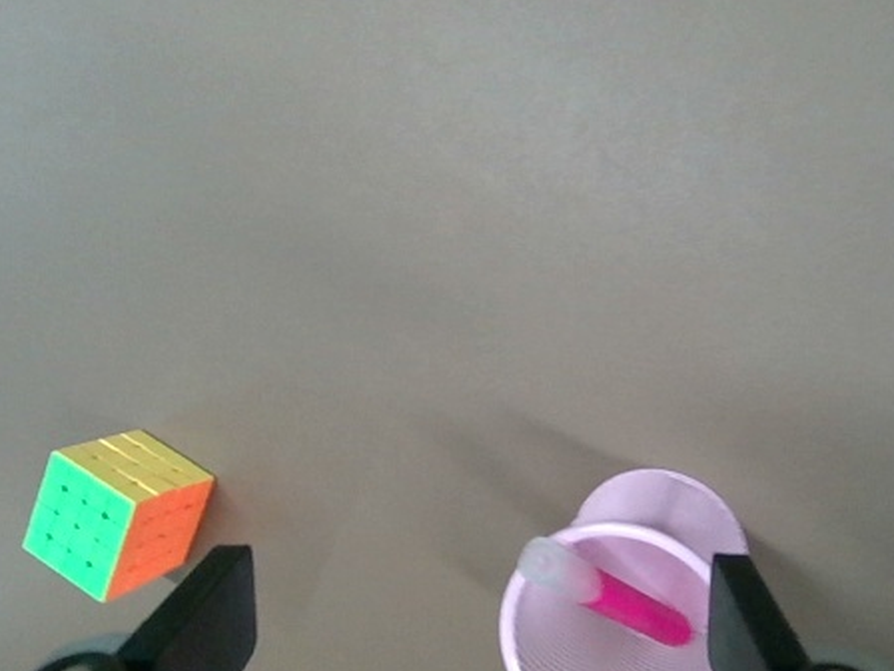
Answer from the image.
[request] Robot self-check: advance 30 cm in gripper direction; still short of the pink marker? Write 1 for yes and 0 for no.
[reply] 0
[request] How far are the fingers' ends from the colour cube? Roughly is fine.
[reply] 30 cm
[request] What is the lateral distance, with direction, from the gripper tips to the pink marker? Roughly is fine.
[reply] right by 6 cm
